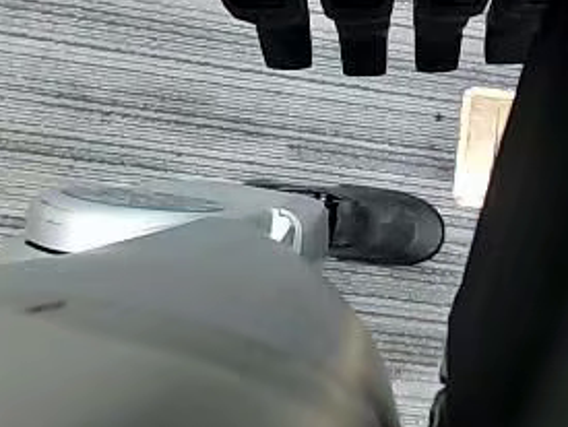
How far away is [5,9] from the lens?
603 millimetres

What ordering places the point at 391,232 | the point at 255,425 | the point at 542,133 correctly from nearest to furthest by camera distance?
the point at 542,133 → the point at 255,425 → the point at 391,232

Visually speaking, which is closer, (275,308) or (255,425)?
(255,425)

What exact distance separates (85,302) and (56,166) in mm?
483

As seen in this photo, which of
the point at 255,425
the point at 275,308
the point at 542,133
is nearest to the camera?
the point at 542,133

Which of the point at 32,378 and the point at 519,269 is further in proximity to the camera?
the point at 32,378

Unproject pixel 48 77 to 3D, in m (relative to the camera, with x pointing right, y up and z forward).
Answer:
(-0.203, 0.122, 0.596)

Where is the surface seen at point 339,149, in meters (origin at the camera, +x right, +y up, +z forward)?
(0.050, 0.057, 0.558)

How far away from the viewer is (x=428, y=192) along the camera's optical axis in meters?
0.55

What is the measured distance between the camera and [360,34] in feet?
0.49

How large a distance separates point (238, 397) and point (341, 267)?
0.47 meters

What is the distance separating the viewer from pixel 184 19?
0.57 metres

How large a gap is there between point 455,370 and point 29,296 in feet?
0.31

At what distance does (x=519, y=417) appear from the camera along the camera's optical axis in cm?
6.3

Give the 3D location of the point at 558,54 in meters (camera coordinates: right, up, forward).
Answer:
(0.025, 0.015, 0.054)

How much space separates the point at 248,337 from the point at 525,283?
0.226 ft

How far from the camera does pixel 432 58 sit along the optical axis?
17.1 centimetres

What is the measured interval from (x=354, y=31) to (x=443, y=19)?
24 mm

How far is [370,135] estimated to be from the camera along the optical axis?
55.5 centimetres

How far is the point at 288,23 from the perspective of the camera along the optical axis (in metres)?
0.14

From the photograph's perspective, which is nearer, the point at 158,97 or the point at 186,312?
the point at 186,312

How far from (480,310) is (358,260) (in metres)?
0.50

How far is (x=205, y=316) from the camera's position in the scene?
12.9 cm
